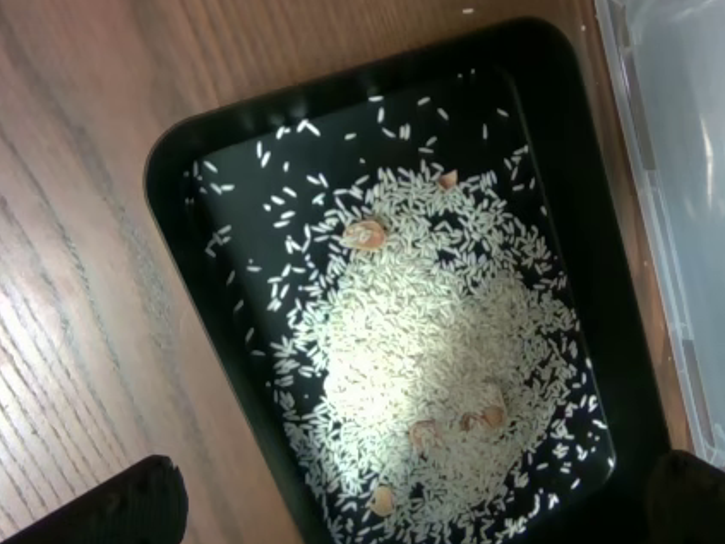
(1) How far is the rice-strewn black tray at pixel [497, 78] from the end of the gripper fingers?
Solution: approx. 23.2 cm
